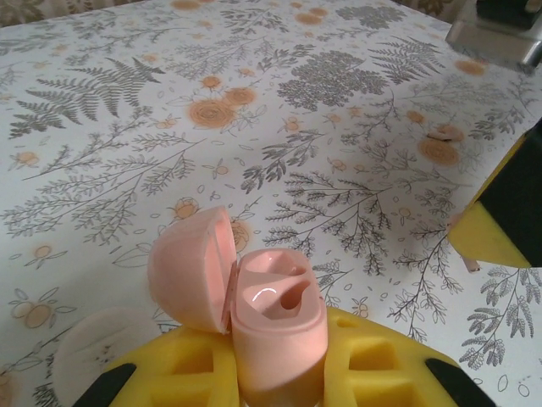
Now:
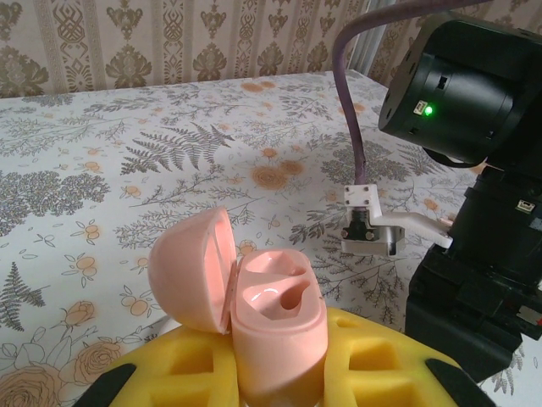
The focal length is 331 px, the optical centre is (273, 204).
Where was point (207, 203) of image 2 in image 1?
[131, 158]
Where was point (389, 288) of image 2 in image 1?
[372, 230]
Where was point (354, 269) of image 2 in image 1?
[327, 212]
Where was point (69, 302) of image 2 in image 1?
out of view
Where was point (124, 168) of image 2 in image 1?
[14, 129]
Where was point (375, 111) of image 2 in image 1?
[340, 14]
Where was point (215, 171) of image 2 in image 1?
[140, 116]
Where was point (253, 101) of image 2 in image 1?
[187, 21]
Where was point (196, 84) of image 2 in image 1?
[113, 9]
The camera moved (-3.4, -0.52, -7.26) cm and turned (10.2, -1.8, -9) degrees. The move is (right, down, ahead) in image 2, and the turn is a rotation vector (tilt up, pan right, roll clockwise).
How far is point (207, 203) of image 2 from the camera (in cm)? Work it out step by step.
In image 1: (131, 158)
Lens distortion: small
Without the rotation = (131, 158) rotated by (-10.2, 1.8, 9) degrees = (149, 197)
Parallax in x = 149 - 207 = -58 px
Pixels from centre = 149 - 273 = -124 px
Depth = (focal length * move right - pixels from centre * move ahead) / parallax = (331 * (-3.4) - (-124) * (-7.26)) / (-58) = (-1125.4 - 900.24) / (-58) = -2025.64 / (-58) = 34.9 cm
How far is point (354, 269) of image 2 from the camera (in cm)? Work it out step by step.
In image 1: (327, 212)
Lens distortion: small
Without the rotation = (327, 212) rotated by (-10.2, 1.8, 9) degrees = (332, 281)
Parallax in x = 332 - 354 = -22 px
Pixels from centre = 332 - 273 = 59 px
Depth = (focal length * move right - pixels from centre * move ahead) / parallax = (331 * (-3.4) - 59 * (-7.26)) / (-22) = (-1125.4 - (-428.34)) / (-22) = -697.06 / (-22) = 31.7 cm
